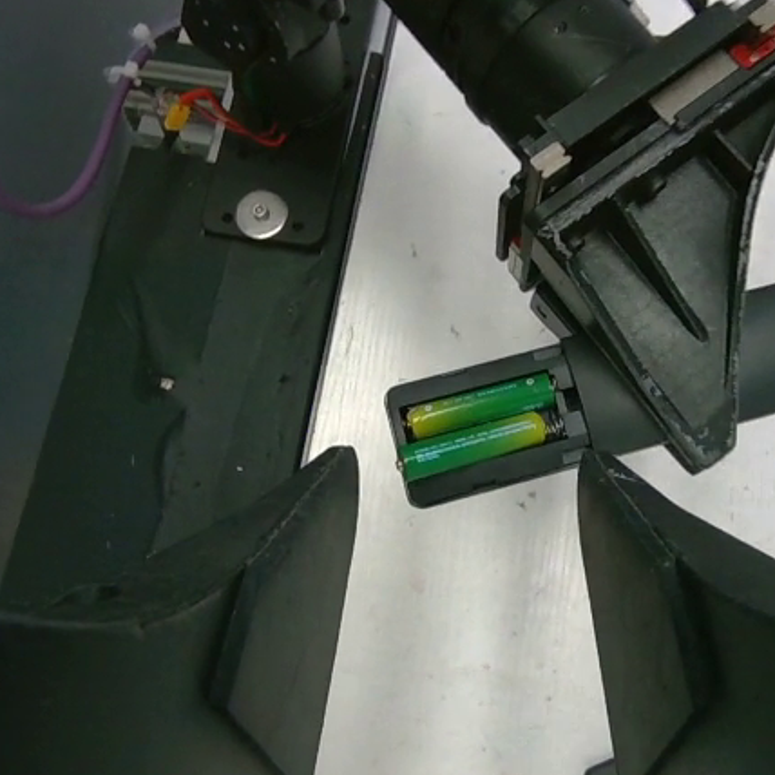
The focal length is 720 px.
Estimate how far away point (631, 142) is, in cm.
19.6
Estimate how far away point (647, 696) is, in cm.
8.7
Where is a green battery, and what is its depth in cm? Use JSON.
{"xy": [509, 399], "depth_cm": 20.9}
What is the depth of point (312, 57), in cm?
36.4
